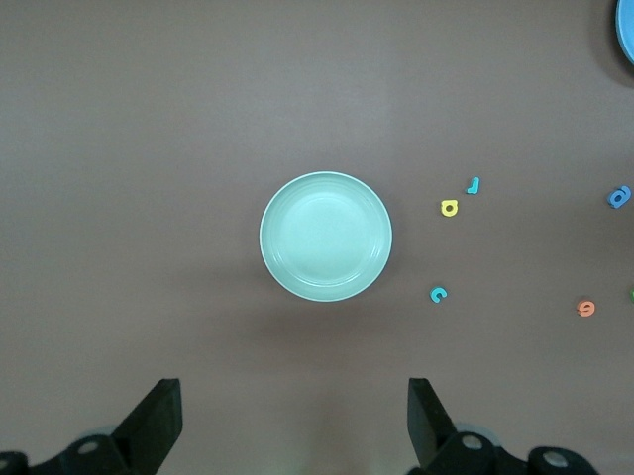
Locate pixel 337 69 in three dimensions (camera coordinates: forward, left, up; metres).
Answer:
(0.556, -0.025, 0.251)

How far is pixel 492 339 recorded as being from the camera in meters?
0.630

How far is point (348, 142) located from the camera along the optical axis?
0.575 meters

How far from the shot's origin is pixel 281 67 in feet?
1.822

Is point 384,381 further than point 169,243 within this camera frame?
Yes

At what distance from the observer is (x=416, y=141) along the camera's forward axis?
0.575 m

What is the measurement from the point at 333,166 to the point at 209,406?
447mm

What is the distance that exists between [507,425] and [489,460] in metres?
0.678

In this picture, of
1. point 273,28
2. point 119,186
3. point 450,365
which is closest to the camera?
point 273,28

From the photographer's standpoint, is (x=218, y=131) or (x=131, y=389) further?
(x=131, y=389)

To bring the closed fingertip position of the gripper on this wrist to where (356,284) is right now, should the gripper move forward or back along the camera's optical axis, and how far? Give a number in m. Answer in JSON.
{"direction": "forward", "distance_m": 0.428}

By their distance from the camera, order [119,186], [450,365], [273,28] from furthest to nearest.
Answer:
[450,365]
[119,186]
[273,28]

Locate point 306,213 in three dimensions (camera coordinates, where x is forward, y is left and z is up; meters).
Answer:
(0.587, 0.021, 0.044)

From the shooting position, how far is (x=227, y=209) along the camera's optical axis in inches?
23.20

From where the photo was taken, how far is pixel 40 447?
65.5cm

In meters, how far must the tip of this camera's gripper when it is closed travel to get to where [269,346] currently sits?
0.482

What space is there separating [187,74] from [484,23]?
436 mm

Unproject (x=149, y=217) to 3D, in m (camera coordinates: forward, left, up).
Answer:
(0.590, 0.264, 0.038)

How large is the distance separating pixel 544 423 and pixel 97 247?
0.799 m

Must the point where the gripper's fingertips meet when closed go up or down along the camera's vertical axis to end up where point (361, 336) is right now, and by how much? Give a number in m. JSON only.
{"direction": "down", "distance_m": 0.093}

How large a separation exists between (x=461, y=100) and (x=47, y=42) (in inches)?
23.80

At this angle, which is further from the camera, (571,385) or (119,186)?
(571,385)

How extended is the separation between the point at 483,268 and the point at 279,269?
12.73 inches

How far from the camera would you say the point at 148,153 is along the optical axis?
1.882ft

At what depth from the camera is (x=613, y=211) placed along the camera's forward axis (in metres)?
0.597

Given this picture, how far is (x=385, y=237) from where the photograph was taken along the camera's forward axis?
22.77 inches

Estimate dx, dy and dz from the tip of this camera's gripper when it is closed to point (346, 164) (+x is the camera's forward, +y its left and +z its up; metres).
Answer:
(0.416, -0.050, 0.179)
